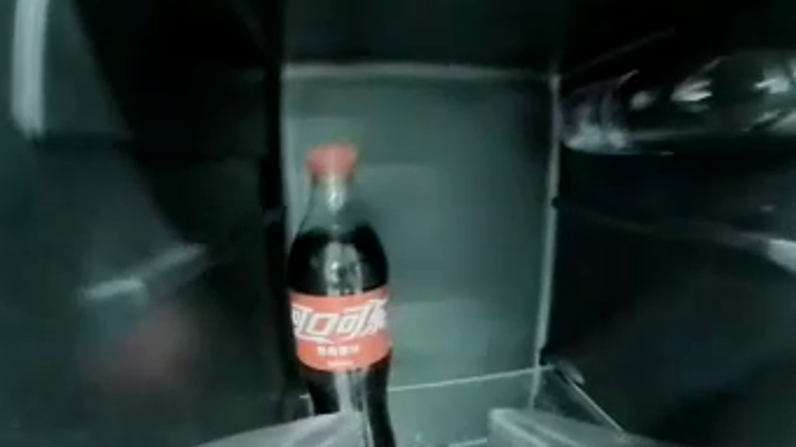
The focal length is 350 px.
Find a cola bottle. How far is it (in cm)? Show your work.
Location: (335, 258)
Edges: (292, 315), (388, 311)
Apparent size = √((388 - 292)² + (315 - 311)²) = 96 px
True size ≈ 5.7 cm
Depth = focal length · true size / apparent size = 350 · 5.7 / 96 = 20.8 cm
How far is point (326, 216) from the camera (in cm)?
20.0
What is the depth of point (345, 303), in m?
0.193
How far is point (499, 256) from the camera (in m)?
0.384
